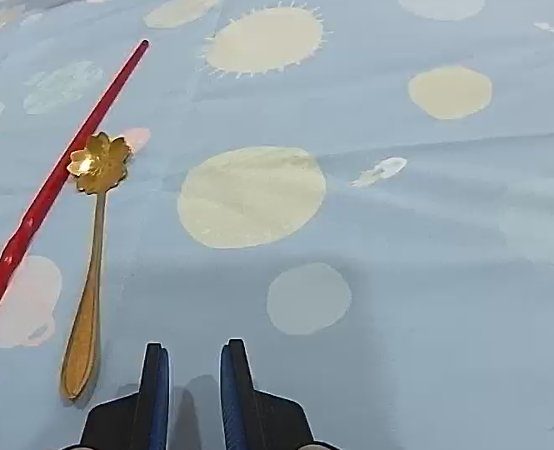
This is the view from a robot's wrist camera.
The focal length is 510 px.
What is the depth value of the spot at (211, 156)?
A: 20.3 cm B: 30.2 cm
Answer: A
Guess how far the spot at (512, 335) is from the lens.
A: 12.9 cm B: 9.1 cm
Answer: A
Has the spot at (203, 17) got more than 20 cm of space between it and the camera?
A: Yes B: No
Answer: A
distance from camera to the spot at (447, 380)?
A: 7.7 cm B: 12.6 cm
Answer: B
